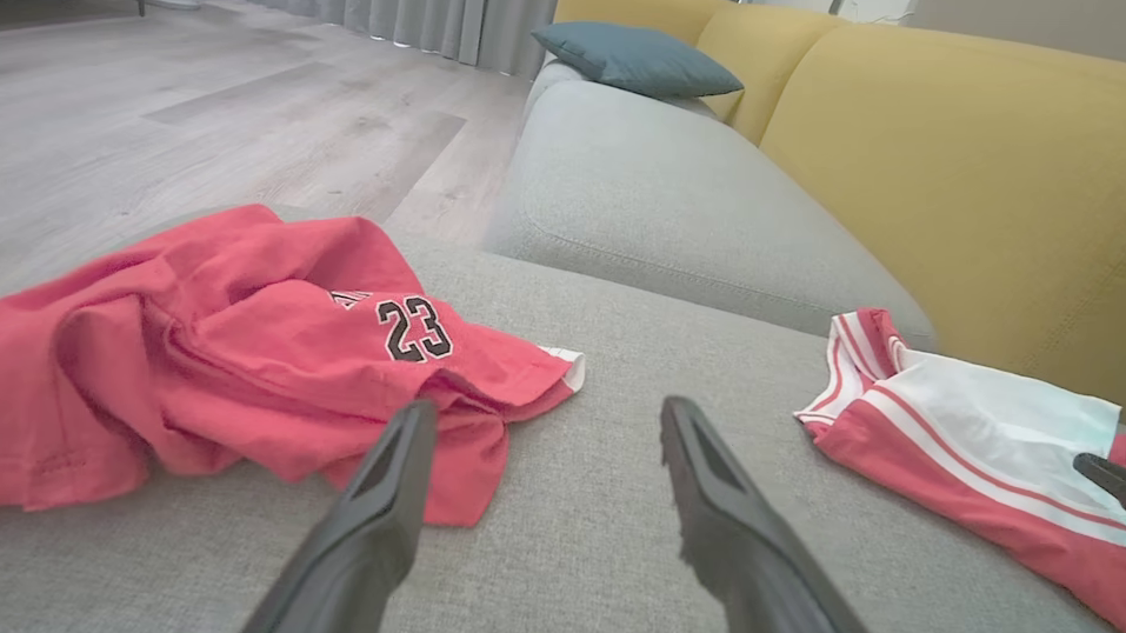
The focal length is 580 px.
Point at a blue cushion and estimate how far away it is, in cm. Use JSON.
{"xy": [632, 59], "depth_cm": 154.9}
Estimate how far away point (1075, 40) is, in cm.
100.9
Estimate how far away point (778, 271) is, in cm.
66.8
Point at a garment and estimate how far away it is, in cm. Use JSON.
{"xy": [179, 390], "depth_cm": 19.1}
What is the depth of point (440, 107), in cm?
233.5
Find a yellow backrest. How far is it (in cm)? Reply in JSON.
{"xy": [1026, 155], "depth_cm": 68.4}
